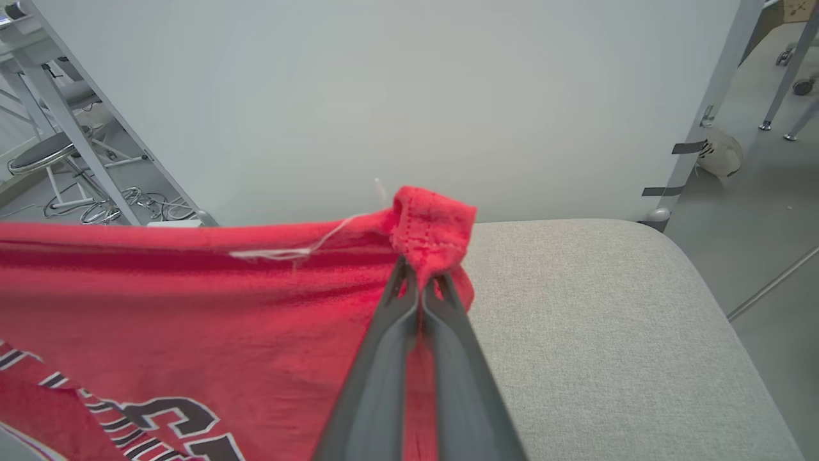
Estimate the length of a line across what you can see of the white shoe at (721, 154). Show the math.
Real span ≈ 12.8 cm
Endpoints: (712, 174), (730, 136)
Span in pixels = √((730 - 712)² + (174 - 136)²) = 42 px
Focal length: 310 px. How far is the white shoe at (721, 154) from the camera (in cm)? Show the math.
Distance = focal length × real span / span in pixels = 310 × 12.8 / 42 = 94.5 cm
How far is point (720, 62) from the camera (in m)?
0.418
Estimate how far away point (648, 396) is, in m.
0.291
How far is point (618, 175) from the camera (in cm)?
57.9
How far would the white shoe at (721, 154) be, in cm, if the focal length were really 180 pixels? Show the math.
Distance = focal length × real span / span in pixels = 180 × 12.8 / 42 = 54.9 cm
